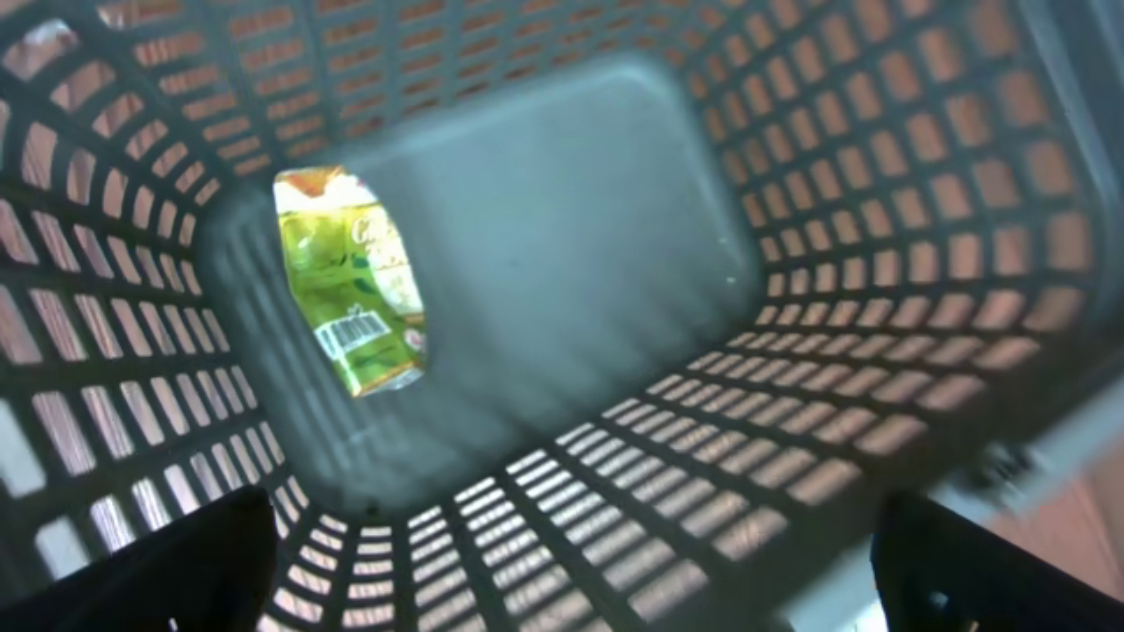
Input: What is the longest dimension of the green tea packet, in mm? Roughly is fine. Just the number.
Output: 127
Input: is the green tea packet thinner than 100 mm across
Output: Yes.
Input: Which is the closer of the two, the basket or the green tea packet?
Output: green tea packet
